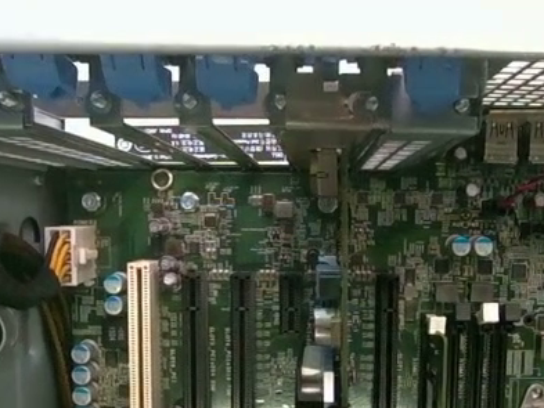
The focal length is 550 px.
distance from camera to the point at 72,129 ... 15.2 cm
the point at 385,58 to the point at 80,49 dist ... 6.4 cm
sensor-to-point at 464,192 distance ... 22.7 cm
